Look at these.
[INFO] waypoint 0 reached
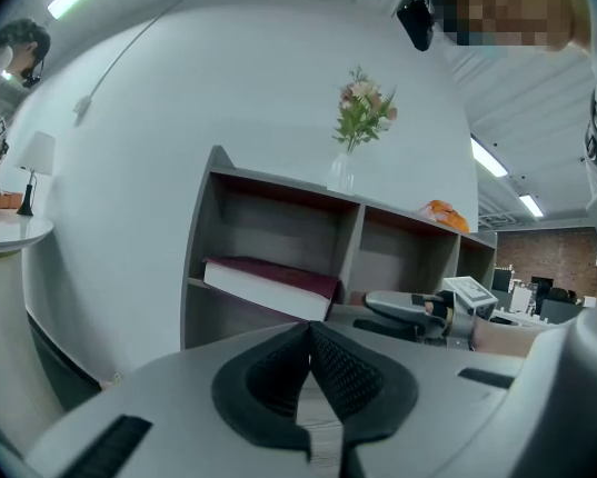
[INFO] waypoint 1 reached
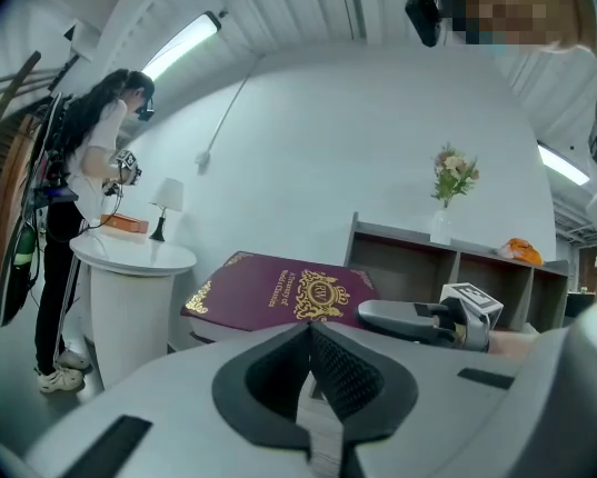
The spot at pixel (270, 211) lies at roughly 29.9 in from the camera.
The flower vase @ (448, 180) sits 14.5 in from the camera.
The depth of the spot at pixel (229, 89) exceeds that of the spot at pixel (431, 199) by 27.5 in.
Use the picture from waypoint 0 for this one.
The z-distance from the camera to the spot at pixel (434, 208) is 14.9 in.
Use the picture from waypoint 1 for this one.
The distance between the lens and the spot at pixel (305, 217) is 27.2 in.
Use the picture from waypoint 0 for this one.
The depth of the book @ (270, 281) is 9.5 in.
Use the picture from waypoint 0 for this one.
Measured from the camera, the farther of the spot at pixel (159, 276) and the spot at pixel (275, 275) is the spot at pixel (159, 276).
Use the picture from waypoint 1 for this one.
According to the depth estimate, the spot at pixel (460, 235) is 17.7 in from the camera.
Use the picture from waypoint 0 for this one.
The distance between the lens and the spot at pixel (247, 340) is 3.2 in.
